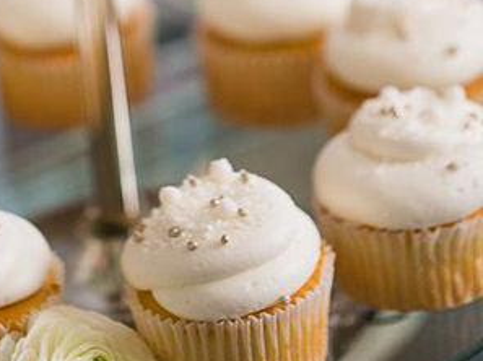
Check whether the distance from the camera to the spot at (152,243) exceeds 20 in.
yes
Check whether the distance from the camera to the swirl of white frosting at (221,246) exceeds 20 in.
yes
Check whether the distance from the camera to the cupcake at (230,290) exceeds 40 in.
no
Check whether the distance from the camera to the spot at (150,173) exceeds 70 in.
no
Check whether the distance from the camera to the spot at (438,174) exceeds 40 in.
no
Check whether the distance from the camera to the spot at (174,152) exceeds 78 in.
no
